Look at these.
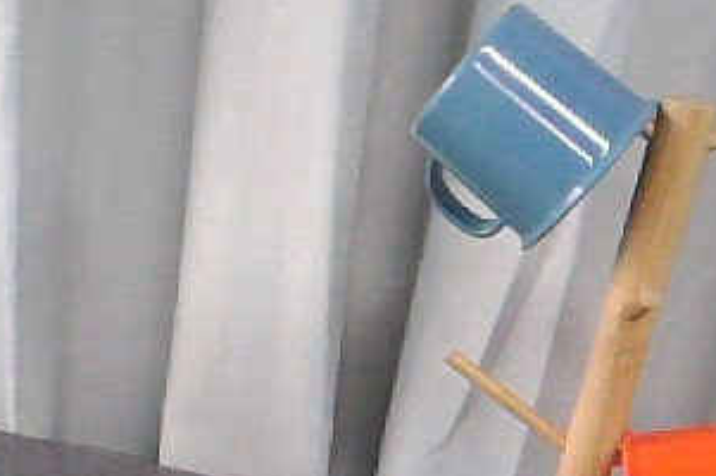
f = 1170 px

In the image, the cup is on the right.
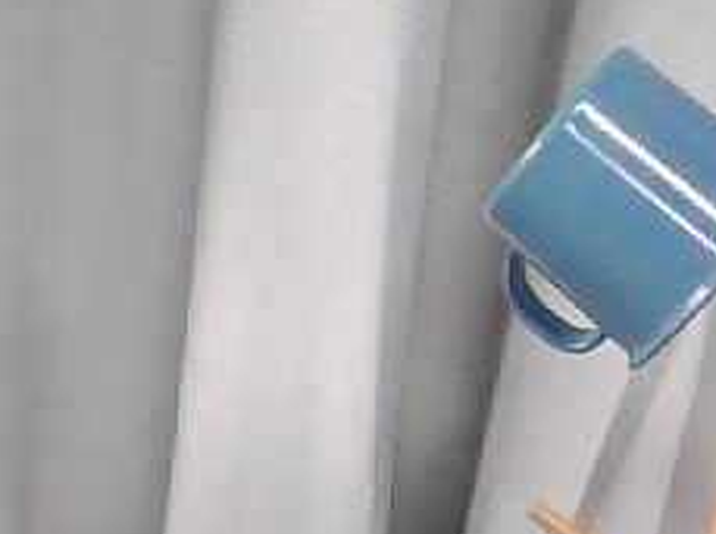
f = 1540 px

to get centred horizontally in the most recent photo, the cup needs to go left.
